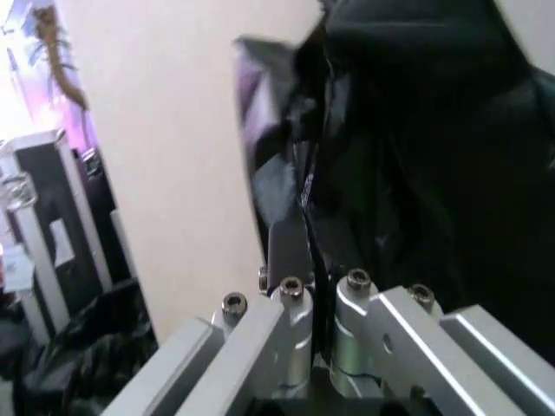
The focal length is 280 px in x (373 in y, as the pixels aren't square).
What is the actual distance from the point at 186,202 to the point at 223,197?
9.4 centimetres

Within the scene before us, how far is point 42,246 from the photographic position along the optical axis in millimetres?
881

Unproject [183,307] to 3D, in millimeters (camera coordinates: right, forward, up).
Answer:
(-188, 580, -149)

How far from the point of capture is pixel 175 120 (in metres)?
0.46

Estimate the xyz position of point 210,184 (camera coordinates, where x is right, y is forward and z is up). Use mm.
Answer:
(-102, 447, 31)

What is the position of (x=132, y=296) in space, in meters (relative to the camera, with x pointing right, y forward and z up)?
(-0.474, 0.936, -0.216)

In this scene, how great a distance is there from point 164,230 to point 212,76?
10.56 inches

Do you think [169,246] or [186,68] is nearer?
[186,68]

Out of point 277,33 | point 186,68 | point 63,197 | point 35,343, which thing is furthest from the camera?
point 63,197

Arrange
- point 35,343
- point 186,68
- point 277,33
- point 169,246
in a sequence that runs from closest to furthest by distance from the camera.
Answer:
point 277,33, point 186,68, point 169,246, point 35,343

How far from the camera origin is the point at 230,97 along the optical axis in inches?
15.13

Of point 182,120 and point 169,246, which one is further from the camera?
point 169,246

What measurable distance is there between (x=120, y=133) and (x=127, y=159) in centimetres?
4.1

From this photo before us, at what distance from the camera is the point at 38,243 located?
2.866ft

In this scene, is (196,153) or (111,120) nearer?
(196,153)

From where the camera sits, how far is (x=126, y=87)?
515mm

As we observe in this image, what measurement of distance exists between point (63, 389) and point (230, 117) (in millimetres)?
720

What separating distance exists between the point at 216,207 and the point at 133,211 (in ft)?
0.85

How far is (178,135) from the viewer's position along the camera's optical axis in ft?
1.52

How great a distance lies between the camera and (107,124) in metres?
0.58

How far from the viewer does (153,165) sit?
525mm

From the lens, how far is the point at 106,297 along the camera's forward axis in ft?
3.00

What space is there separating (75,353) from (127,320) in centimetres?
15.4
